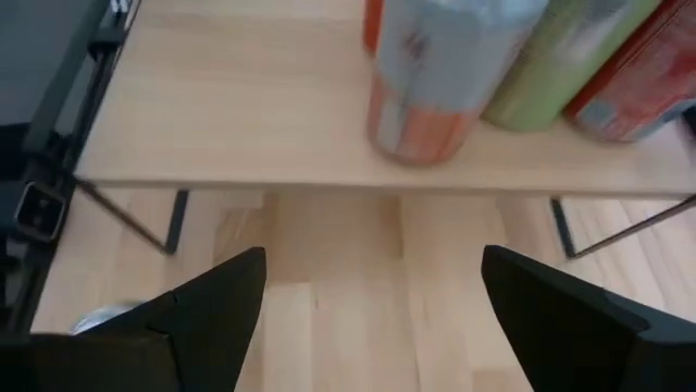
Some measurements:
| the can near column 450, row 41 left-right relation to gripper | right |
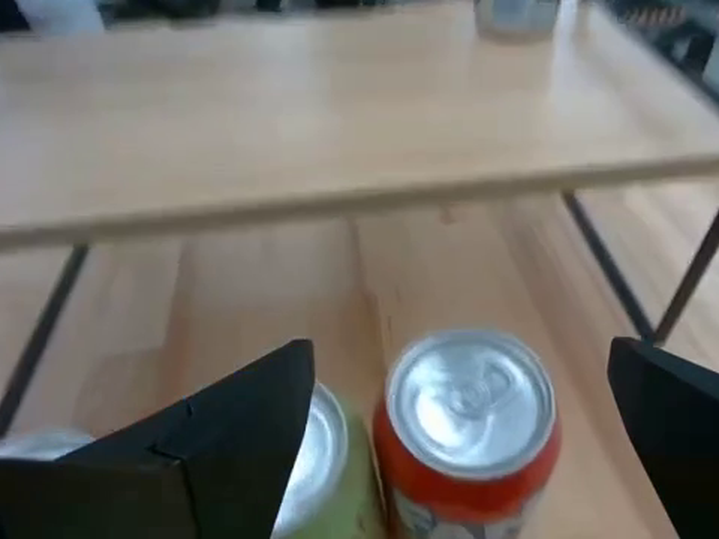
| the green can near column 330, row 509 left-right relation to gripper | left |
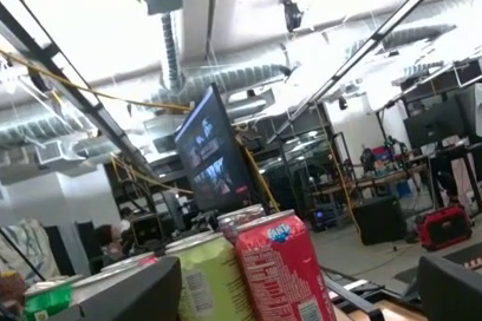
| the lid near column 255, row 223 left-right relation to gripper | left |
